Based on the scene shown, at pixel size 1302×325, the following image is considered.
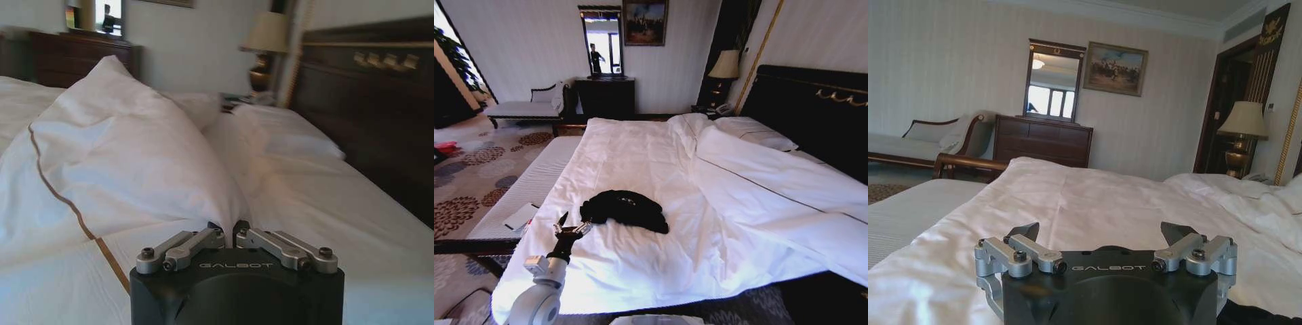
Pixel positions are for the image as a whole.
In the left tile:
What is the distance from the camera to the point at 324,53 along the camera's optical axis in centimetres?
151.5

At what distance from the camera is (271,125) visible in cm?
139.7

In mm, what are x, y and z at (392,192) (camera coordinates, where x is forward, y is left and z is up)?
(911, -618, -98)

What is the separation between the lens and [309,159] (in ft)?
3.240

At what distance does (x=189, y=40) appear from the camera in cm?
342.0

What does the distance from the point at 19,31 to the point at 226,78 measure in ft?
7.867

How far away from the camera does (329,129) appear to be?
139.3 cm

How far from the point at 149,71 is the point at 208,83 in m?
0.808

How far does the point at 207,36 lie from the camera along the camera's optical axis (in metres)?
3.409

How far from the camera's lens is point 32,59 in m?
3.021

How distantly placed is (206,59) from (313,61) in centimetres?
213.6

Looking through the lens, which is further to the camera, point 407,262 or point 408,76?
point 408,76

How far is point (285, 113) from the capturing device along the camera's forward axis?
1.667 m

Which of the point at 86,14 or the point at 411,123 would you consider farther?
the point at 86,14

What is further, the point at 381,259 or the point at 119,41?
the point at 119,41

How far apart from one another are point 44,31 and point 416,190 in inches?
162.34

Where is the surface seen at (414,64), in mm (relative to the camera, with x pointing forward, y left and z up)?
(857, -655, 326)
